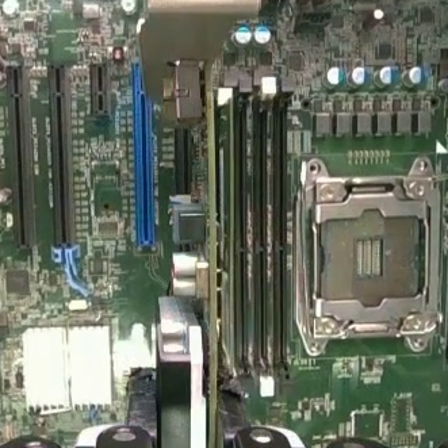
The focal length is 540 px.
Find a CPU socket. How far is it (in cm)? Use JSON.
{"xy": [367, 232], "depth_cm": 27.4}
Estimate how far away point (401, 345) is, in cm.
28.3
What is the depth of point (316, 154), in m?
0.272
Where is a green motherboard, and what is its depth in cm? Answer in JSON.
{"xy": [60, 279], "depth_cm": 27.5}
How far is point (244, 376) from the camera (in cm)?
27.1
